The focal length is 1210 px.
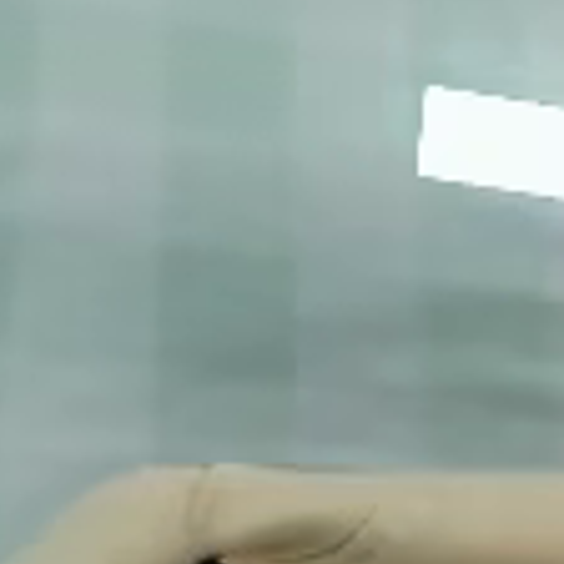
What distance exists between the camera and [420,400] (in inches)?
13.40

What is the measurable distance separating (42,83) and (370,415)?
134 mm

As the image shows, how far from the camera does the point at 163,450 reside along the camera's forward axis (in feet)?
1.024

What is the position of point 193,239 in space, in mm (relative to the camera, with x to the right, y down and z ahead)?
(-25, -12, 343)

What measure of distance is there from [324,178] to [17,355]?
0.358 feet

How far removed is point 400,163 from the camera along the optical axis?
0.376m

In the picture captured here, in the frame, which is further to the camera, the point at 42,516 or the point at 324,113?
the point at 324,113

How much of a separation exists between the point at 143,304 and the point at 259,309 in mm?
33

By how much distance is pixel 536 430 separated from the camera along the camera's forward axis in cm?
34.7

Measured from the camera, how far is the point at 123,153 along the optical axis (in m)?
0.350

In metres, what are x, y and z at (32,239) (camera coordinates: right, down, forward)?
(-0.068, -0.012, 0.329)

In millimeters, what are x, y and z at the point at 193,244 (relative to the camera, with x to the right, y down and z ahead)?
(-25, -11, 343)

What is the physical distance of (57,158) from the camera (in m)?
0.343

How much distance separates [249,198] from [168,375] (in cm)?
6.2

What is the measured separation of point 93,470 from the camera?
11.98 inches

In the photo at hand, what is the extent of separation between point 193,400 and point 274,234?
0.059m

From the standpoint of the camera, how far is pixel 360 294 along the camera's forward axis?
35.1cm

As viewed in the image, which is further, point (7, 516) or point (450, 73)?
point (450, 73)

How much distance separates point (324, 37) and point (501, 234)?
0.083 meters

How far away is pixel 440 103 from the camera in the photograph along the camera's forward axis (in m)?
0.389

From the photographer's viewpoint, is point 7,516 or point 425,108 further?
point 425,108
